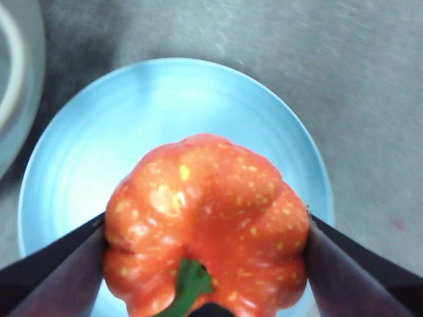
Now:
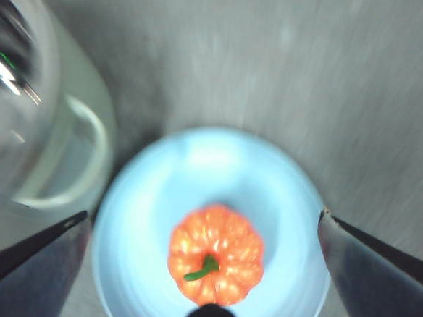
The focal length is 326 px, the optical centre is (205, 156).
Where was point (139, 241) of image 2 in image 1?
[80, 203]
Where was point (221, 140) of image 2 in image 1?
[197, 74]
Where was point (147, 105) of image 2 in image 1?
[92, 14]
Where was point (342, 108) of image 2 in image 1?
[345, 47]
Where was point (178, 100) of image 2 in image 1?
[138, 12]
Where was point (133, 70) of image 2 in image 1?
out of view
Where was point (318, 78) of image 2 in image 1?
[320, 4]
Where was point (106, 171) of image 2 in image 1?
[31, 105]
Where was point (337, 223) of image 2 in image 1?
on the gripper
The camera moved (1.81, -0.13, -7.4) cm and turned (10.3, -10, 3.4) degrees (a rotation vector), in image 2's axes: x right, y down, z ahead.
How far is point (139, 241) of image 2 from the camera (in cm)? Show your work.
Match in image 1: (80, 203)
Lens distortion: small
With the camera's turn undone = (80, 203) rotated by (-10.3, 10, -3.4) degrees = (143, 267)
Disparity in y = 267 - 241 = 26 px
Pixels from centre = 267 - 156 = 111 px
Depth = (focal length * move down - pixels from centre * move ahead) / disparity = (326 * (-0.13) - 111 * (-7.4)) / 26 = (-42.38 - (-821.4)) / 26 = 779.02 / 26 = 30.0 cm
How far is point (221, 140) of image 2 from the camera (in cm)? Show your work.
Match in image 1: (197, 74)
Lens distortion: small
With the camera's turn undone = (197, 74) rotated by (-10.3, 10, -3.4) degrees = (251, 133)
Disparity in x = 251 - 221 = 30 px
Pixels from centre = 251 - 205 = 46 px
Depth = (focal length * move right - pixels from centre * move ahead) / disparity = (326 * 1.81 - 46 * (-7.4)) / 30 = (590.06 - (-340.4)) / 30 = 930.46 / 30 = 31.0 cm
